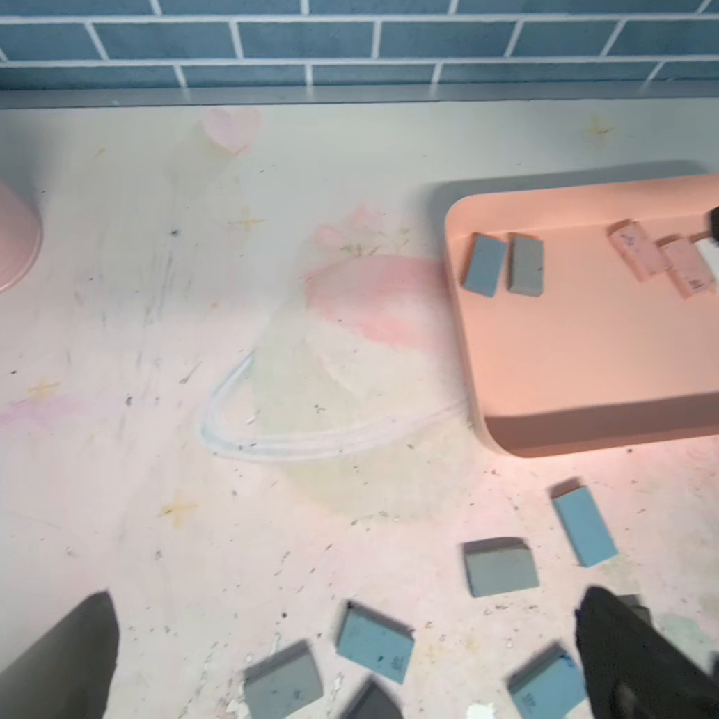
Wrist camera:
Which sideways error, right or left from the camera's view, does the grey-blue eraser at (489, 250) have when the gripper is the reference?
right
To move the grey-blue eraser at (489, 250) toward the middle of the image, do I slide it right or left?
left
